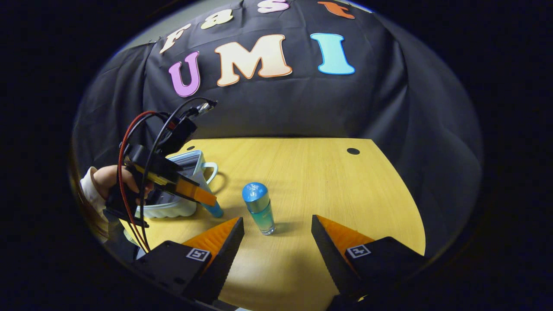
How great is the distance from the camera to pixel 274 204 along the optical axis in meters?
0.33

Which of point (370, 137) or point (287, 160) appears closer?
point (287, 160)

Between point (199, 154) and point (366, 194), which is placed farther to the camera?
point (199, 154)

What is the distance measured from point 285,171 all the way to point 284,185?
0.07m

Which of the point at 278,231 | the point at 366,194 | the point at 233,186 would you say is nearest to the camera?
the point at 278,231

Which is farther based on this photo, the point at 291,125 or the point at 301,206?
the point at 291,125

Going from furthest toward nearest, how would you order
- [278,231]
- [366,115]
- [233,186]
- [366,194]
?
[366,115], [233,186], [366,194], [278,231]

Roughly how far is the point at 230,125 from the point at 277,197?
525 mm

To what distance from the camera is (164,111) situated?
0.66 metres

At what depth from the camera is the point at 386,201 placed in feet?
0.86

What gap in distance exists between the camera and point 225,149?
62.6cm

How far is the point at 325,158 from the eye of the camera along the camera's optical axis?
1.588ft

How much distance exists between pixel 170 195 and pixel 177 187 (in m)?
0.25

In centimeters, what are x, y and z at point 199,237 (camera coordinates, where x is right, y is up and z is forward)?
(-6.8, -7.9, 9.2)

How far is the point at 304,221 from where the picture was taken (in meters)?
0.27

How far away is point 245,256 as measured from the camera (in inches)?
8.06

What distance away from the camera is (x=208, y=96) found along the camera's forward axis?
0.60 metres

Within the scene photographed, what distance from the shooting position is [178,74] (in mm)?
500

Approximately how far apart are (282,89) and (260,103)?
0.422ft

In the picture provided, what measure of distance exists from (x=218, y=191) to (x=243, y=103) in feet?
1.55

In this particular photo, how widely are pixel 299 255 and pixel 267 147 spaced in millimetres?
494

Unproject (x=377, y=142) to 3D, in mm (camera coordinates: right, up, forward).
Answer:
(558, 109, 600)

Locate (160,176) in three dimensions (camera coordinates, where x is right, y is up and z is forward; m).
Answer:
(-0.169, -0.026, 0.150)
